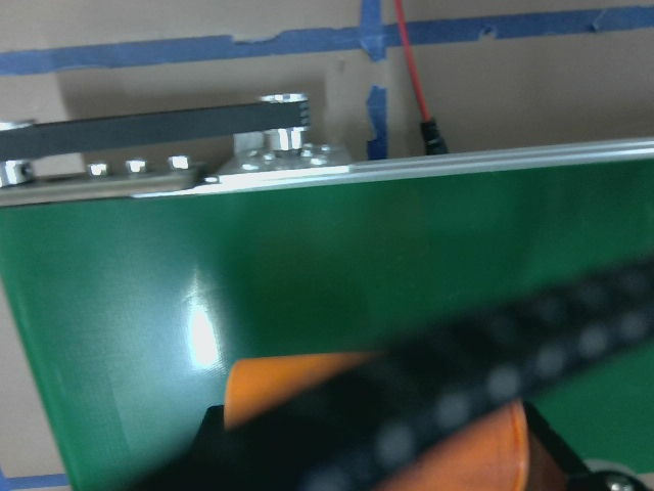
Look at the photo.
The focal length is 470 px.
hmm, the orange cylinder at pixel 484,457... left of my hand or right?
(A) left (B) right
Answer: (B) right
